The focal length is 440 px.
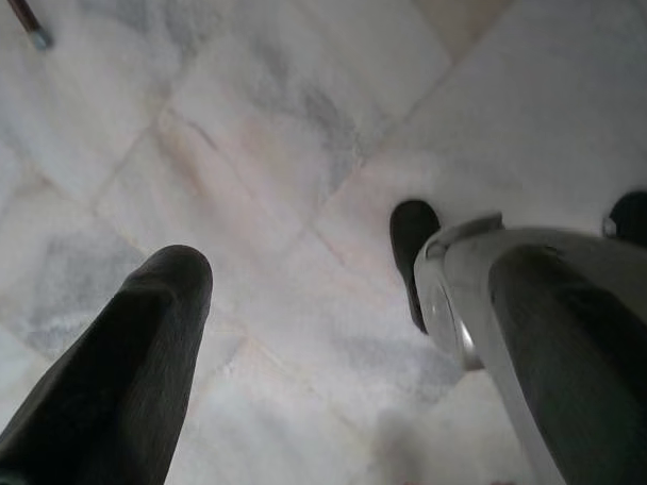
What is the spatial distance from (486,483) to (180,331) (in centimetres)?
69.0

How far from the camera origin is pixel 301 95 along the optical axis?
58.2cm

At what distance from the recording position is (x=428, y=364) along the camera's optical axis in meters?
0.608

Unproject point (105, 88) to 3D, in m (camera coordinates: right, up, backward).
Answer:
(-0.308, 0.217, -0.604)

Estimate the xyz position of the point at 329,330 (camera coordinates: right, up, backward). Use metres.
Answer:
(0.008, -0.126, -0.616)

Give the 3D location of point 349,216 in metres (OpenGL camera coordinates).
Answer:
(0.036, 0.036, -0.595)

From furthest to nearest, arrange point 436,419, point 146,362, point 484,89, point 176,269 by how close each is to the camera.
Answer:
1. point 436,419
2. point 484,89
3. point 176,269
4. point 146,362

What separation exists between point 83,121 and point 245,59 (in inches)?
9.91

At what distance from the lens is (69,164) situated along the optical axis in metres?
0.622

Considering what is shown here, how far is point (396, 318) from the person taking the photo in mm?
605

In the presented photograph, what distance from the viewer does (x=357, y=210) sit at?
23.32 inches

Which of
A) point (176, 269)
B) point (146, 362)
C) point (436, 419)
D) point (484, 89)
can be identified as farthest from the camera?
point (436, 419)

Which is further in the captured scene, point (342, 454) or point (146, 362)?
point (342, 454)

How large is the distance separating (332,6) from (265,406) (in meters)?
0.570

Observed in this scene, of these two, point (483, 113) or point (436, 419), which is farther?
point (436, 419)

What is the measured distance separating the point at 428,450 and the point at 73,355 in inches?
25.92

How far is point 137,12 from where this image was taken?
58.7cm

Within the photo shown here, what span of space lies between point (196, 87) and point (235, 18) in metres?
0.106

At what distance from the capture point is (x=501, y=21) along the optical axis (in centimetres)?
55.0

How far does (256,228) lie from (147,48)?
291mm

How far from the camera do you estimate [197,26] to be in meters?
0.583

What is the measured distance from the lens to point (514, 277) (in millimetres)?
94

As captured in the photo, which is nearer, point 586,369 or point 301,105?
point 586,369
